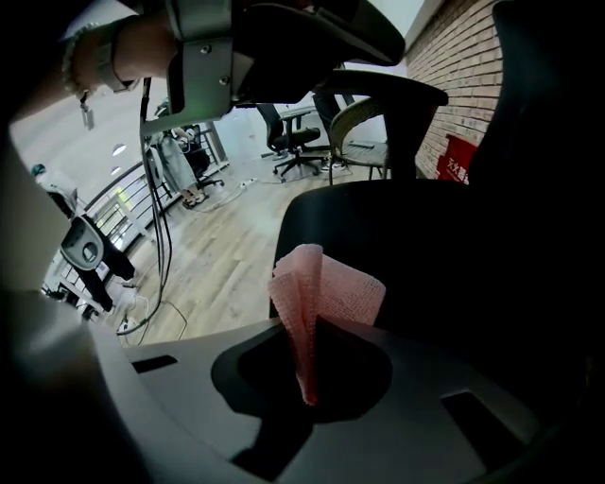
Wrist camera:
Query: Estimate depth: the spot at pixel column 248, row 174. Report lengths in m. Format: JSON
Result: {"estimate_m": 2.19}
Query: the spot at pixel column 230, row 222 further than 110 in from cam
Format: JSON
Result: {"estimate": false}
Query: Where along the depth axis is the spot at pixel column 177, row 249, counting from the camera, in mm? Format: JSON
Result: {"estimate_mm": 1054}
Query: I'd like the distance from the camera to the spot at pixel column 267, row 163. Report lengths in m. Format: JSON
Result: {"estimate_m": 2.48}
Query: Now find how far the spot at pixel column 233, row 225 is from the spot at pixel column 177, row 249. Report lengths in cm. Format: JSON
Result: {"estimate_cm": 62}
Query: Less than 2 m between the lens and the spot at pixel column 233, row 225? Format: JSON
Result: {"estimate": true}
